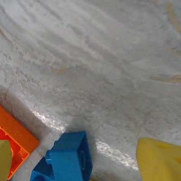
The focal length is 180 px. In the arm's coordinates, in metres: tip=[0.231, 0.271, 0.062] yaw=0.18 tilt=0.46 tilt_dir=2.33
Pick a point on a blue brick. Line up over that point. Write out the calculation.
Blue brick: at (69, 159)
Where the gripper would land: (89, 121)
Offset right in the picture ≈ -0.007 m
Offset up in the picture ≈ -0.017 m
Picture right, in the arm's axes = (cos(yaw), sin(yaw)) = (cos(0.18), sin(0.18)) = (0.984, 0.179)
Picture up, in the arm's axes = (-sin(yaw), cos(yaw)) = (-0.179, 0.984)
Move = offset right × picture right + offset up × picture up = -0.007 × (0.984, 0.179) + (-0.017) × (-0.179, 0.984) = (-0.004, -0.018) m
Goal = tip + move = (0.231, 0.271) + (-0.004, -0.018) = (0.227, 0.253) m
Length of the move = √((-0.004)² + (-0.018)²) = 0.018 m
Lined up before the move (within 0.02 m)? 0.018 < 0.02, so yes
